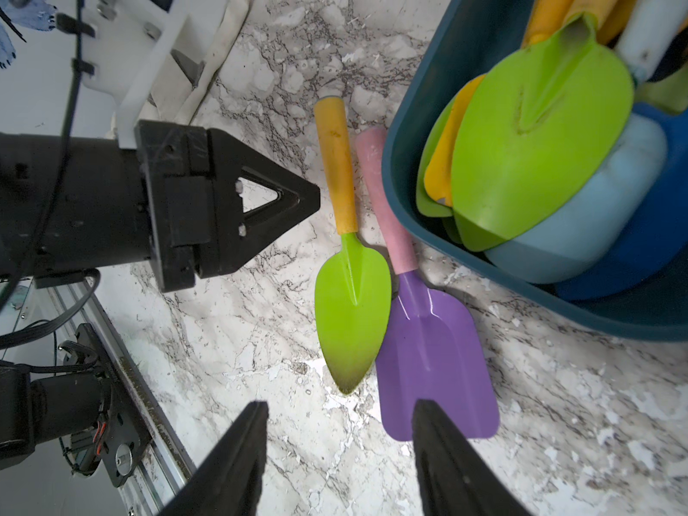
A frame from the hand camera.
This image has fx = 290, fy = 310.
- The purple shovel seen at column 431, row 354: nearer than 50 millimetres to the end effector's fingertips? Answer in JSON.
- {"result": false}
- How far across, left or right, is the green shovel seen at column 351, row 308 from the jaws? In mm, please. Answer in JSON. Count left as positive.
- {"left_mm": -14}
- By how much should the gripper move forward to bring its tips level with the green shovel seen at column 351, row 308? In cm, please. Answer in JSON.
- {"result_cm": 12.7}
